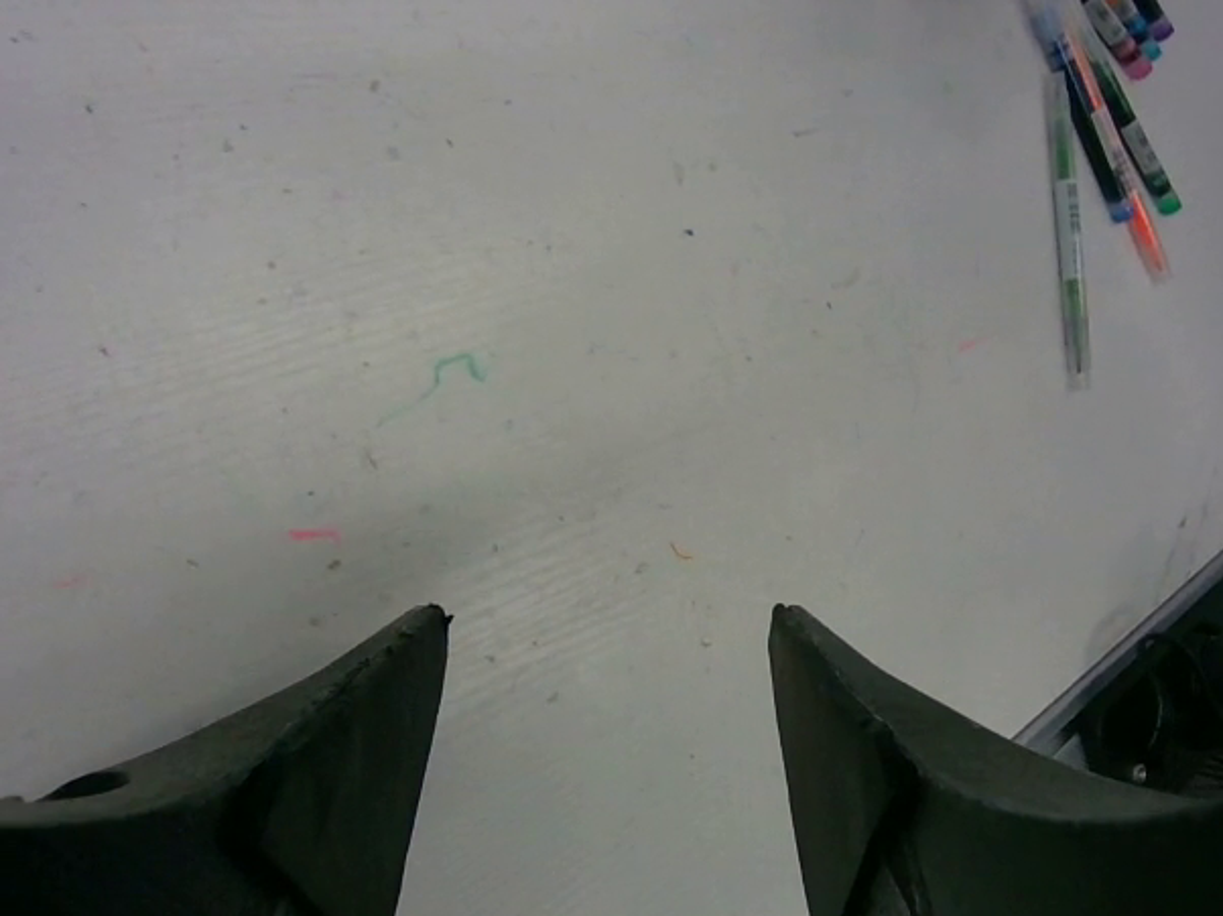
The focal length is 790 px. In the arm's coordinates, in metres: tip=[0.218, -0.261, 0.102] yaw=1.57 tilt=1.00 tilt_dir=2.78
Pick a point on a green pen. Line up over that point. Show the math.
Green pen: pixel (1059, 96)
Going straight down, the gripper lands at: (473, 596)
Offset right in the image ≈ 0.285 m
Offset up in the image ≈ 0.236 m
Image right, in the arm's axes = (cos(yaw), sin(yaw)) = (cos(1.57), sin(1.57)) = (0.001, 1.000)
Image up, in the arm's axes = (-sin(yaw), cos(yaw)) = (-1.000, 0.001)
Move = offset right * image right + offset up * image up = 0.285 * (0.001, 1.000) + 0.236 * (-1.000, 0.001) = (-0.236, 0.285) m
New position = tip + move = (0.218, -0.261) + (-0.236, 0.285) = (-0.018, 0.024) m
Distance to move = sqrt((-0.236)^2 + 0.285^2) = 0.370 m
Lined up before the move (within 0.02 m)? 0.370 >= 0.02, so no
